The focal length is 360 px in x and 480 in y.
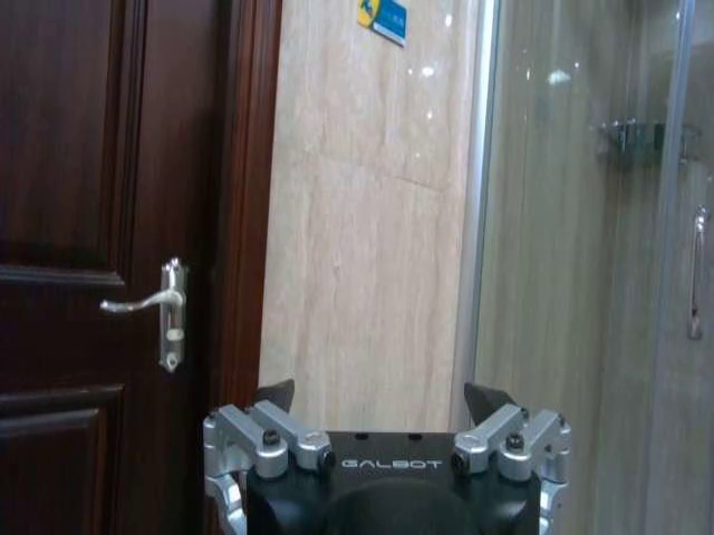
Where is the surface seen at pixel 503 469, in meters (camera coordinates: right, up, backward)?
(0.048, -0.050, -0.123)

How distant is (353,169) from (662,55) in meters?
0.54

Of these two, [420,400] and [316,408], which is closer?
[316,408]

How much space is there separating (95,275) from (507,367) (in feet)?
2.61

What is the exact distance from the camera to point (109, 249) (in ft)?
1.96

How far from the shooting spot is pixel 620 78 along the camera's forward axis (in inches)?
25.68

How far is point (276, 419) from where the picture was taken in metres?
0.14

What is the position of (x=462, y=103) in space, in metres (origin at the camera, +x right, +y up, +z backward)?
(0.242, 0.303, -0.870)

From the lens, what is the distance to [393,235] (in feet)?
2.52

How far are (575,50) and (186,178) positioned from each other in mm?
770

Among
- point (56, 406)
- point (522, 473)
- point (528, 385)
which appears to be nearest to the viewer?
point (522, 473)

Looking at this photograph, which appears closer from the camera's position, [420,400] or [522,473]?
[522,473]

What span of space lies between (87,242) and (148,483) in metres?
0.33

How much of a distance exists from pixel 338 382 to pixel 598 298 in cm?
49.5

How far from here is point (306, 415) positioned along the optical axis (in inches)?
26.92

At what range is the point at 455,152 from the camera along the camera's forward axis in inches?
33.92

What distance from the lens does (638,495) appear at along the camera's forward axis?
58.7 cm

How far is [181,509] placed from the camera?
66.1 centimetres

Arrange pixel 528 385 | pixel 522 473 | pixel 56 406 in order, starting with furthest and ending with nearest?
pixel 528 385
pixel 56 406
pixel 522 473

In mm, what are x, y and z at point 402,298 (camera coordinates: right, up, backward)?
(89, -43, -790)

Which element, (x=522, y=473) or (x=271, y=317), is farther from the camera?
(x=271, y=317)

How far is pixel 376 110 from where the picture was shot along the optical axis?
28.87 inches

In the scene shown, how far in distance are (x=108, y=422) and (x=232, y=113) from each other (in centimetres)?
43.9
